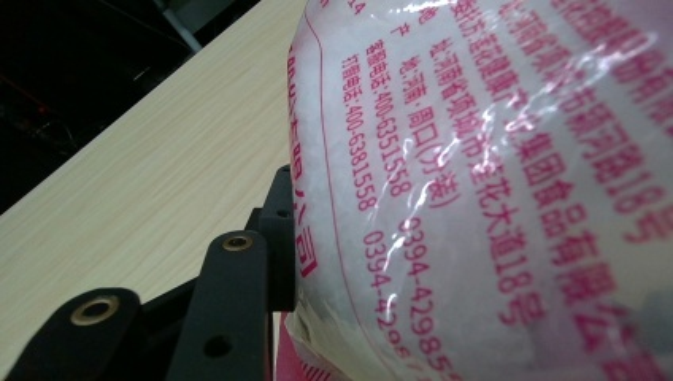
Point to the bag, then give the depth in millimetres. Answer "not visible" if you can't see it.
(x=492, y=173), 45 mm
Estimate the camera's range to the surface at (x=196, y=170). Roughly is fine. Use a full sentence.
The z-distance from the camera to the surface at (x=196, y=170) is 282 mm.
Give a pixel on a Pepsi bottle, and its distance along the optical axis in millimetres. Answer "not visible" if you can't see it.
not visible
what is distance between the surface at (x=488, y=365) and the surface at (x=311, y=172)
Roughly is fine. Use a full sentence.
The segment joining the surface at (x=488, y=365) and the surface at (x=311, y=172) has a length of 39 mm.
